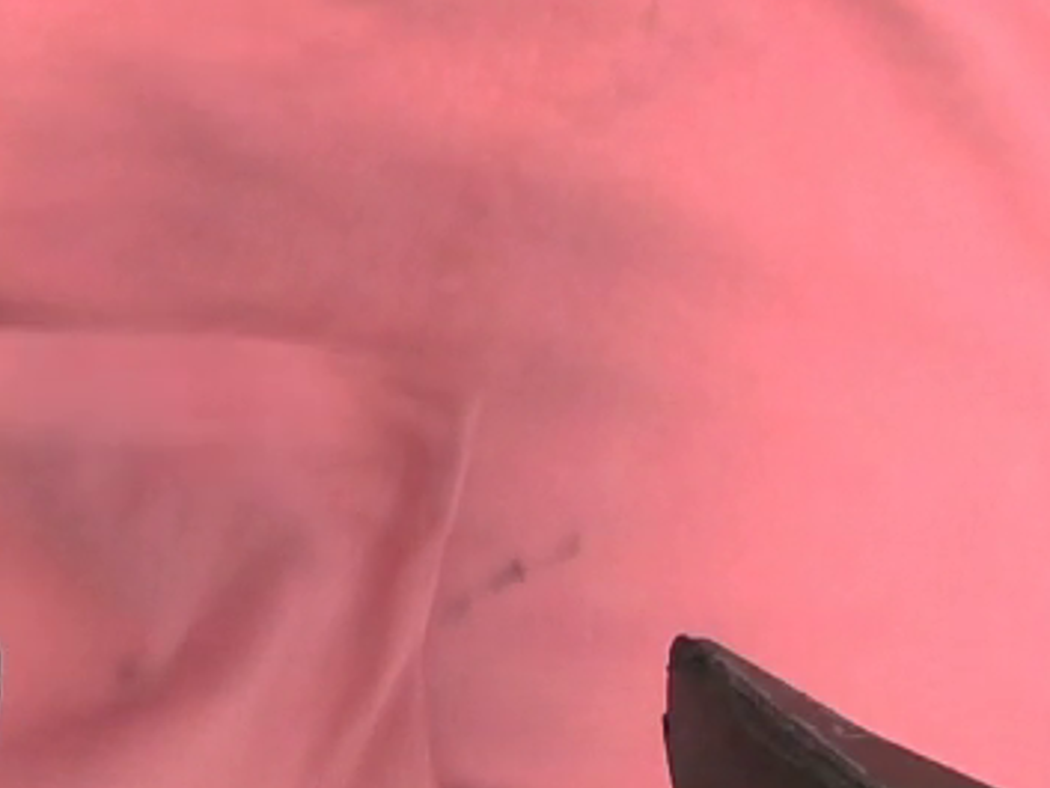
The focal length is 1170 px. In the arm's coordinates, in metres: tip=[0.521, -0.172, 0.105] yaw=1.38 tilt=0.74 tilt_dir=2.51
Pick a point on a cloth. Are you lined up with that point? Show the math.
Cloth: at (355, 266)
Spot straight below the gripper: (187, 519)
Gap right in the image: about 0.033 m
Gap up in the image: about 0.048 m
Image right, in the arm's axes = (cos(yaw), sin(yaw)) = (cos(1.38), sin(1.38)) = (0.190, 0.982)
Image up, in the arm's axes = (-sin(yaw), cos(yaw)) = (-0.982, 0.190)
Move = gap right * image right + gap up * image up = 0.033 * (0.190, 0.982) + 0.048 * (-0.982, 0.190) = (-0.041, 0.042) m
New position = tip + move = (0.521, -0.172) + (-0.041, 0.042) = (0.480, -0.130) m
Length of the move = sqrt((-0.041)^2 + 0.042^2) = 0.059 m
Lined up (within 0.02 m)? 0.059 >= 0.02, so no
